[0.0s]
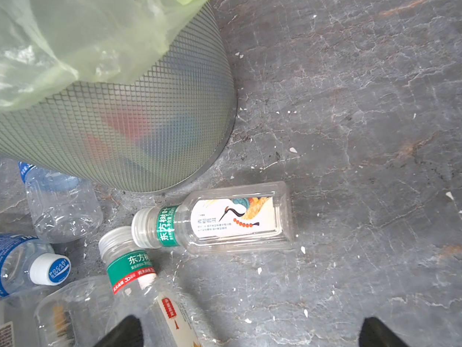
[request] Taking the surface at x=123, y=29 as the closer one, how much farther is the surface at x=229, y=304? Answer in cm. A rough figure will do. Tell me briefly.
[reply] Looks like 14 cm.
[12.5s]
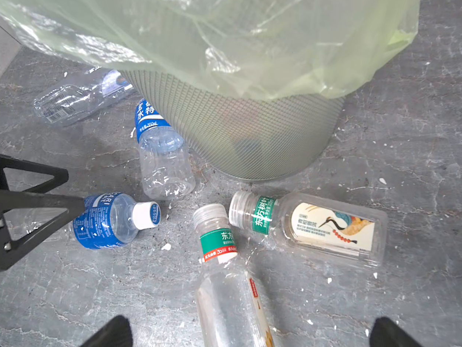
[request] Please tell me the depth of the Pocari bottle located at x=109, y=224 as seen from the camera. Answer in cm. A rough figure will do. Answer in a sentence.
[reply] The camera is 30 cm from the Pocari bottle located at x=109, y=224.
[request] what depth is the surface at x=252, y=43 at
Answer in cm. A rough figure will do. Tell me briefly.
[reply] Maybe 11 cm.
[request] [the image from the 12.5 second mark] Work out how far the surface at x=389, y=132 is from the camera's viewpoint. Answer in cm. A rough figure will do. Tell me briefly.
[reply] 31 cm.
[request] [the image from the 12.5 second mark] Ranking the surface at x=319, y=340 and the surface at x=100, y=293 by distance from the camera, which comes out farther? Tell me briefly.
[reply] Farther: the surface at x=100, y=293
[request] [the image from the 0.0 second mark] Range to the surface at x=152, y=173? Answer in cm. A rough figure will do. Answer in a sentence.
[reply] It's about 26 cm away.
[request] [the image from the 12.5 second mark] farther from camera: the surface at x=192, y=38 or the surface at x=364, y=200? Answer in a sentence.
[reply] The farther one is the surface at x=364, y=200.
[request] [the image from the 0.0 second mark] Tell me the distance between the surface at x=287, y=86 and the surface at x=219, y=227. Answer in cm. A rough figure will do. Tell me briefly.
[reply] ~19 cm
